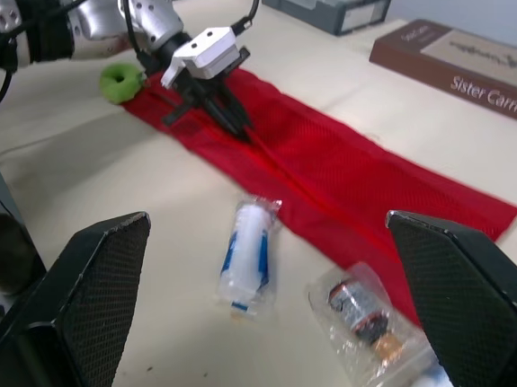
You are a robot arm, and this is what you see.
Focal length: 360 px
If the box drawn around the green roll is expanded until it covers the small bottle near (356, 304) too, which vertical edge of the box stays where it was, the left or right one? Left
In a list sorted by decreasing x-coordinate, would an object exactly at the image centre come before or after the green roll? Before
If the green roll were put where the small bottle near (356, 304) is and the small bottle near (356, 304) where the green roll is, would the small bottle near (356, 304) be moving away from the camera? Yes
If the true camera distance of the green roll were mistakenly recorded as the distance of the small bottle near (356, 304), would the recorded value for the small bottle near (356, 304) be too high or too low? Too high
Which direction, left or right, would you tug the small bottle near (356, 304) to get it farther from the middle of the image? Right
